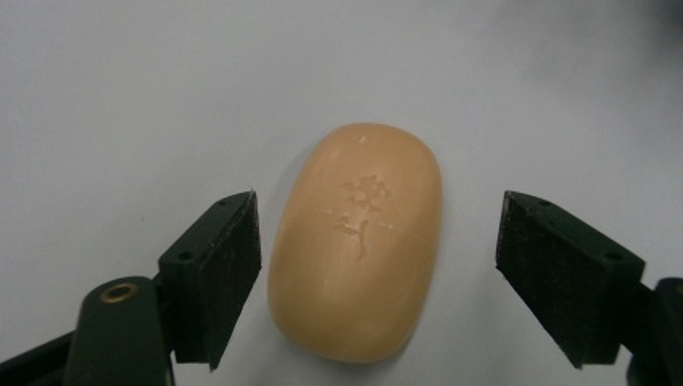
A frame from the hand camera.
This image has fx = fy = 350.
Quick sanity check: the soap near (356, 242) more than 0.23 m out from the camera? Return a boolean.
false
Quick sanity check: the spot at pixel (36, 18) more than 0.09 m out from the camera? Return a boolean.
true
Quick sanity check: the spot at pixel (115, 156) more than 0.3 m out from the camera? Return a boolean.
false
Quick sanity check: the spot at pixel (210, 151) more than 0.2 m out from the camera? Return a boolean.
false
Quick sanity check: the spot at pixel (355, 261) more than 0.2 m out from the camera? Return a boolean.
false
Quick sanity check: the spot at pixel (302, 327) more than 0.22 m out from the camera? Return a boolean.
false
